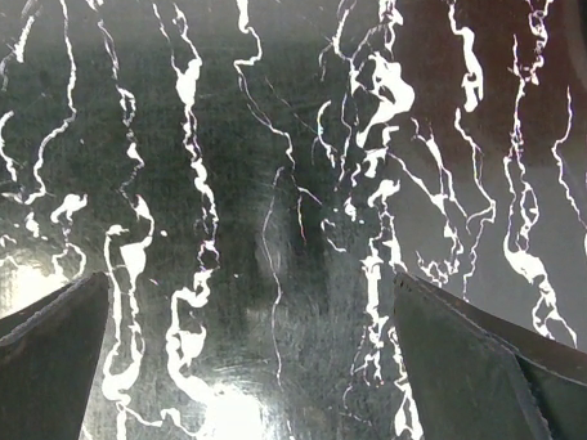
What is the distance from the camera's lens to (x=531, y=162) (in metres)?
0.333

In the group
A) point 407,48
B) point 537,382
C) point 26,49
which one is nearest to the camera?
point 537,382

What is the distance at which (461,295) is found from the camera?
1.067 feet

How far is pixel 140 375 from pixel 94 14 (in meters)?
0.217

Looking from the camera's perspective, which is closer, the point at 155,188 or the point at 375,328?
the point at 155,188

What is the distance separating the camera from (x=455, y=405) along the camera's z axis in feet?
0.356

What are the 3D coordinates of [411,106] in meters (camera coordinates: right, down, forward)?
(0.073, -0.071, 0.321)

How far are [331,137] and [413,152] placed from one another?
53 millimetres

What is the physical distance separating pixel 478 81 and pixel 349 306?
164mm

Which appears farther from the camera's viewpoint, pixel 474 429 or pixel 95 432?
pixel 95 432

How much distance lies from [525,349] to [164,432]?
25.7 cm

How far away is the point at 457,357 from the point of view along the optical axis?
0.106m

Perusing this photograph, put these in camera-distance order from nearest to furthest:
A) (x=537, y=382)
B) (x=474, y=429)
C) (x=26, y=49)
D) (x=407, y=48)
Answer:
(x=537, y=382)
(x=474, y=429)
(x=26, y=49)
(x=407, y=48)

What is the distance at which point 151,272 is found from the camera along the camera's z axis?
0.966ft

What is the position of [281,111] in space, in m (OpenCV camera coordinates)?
(-0.008, -0.066, 0.308)

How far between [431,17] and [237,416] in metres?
0.275

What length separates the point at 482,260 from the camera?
0.327 meters

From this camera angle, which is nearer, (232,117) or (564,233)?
(232,117)

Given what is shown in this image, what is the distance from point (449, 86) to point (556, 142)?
0.259ft

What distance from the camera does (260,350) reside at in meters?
0.305

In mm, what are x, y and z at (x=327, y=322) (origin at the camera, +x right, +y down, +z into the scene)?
(20, 63, 311)

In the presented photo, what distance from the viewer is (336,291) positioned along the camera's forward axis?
0.312 m

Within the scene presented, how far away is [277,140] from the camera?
12.09 inches
